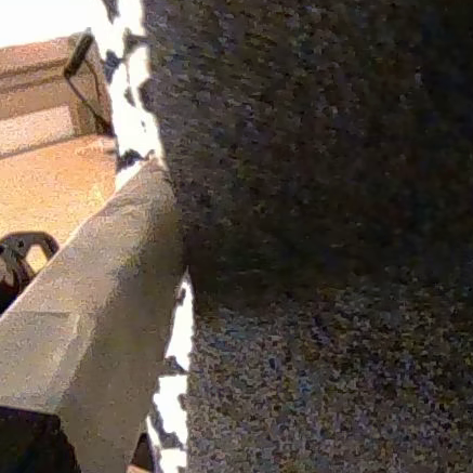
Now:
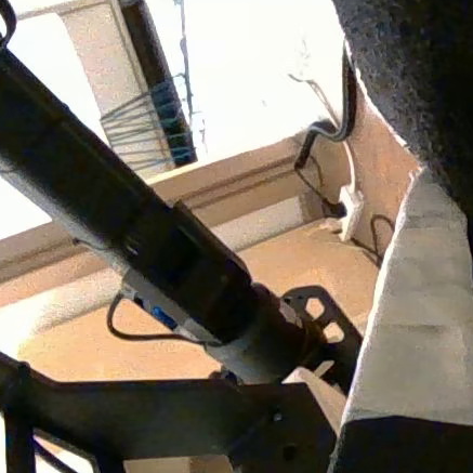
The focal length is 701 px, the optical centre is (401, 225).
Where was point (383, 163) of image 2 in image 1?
hidden
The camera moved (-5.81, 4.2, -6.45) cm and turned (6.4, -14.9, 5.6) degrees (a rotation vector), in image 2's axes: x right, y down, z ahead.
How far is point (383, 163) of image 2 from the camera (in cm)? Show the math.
Same point in image 1: hidden, so can't triangulate
Depth ≈ 131.3 cm
